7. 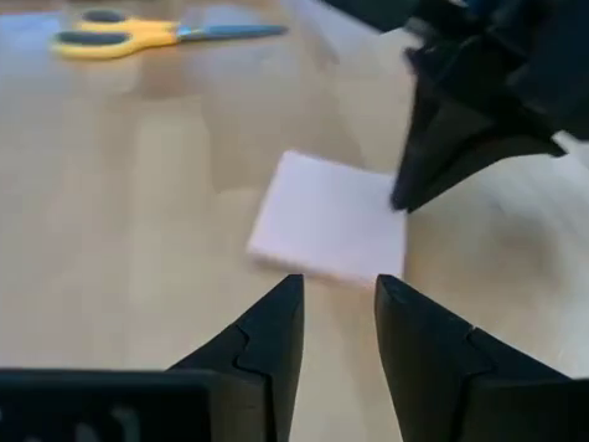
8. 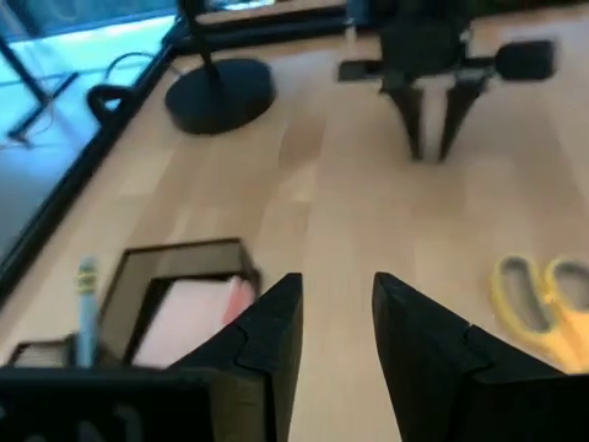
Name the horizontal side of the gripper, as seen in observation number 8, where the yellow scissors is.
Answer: right
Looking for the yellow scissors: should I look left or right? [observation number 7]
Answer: left
